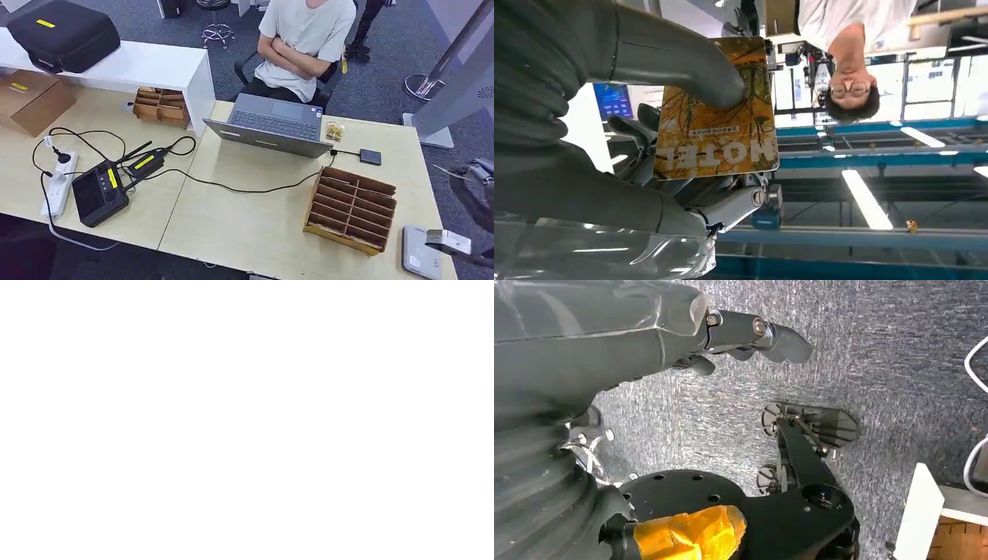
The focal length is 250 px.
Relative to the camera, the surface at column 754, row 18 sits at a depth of 1.9m.
